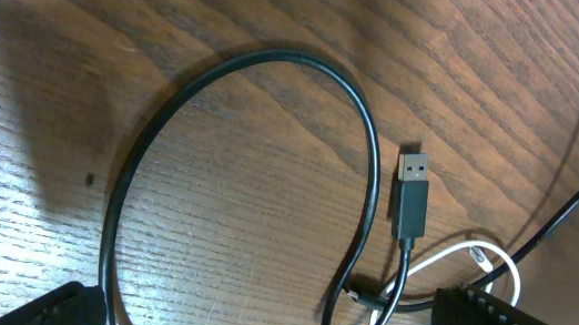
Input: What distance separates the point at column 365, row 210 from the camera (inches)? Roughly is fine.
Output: About 7 inches
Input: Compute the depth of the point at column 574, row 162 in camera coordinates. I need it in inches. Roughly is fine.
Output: About 9 inches
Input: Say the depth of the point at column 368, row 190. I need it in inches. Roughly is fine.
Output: About 7 inches
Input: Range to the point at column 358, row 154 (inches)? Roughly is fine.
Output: About 6 inches
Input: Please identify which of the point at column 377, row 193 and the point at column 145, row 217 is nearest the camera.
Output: The point at column 145, row 217
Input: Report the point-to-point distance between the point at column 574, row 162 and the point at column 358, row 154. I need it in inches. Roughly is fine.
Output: About 6 inches
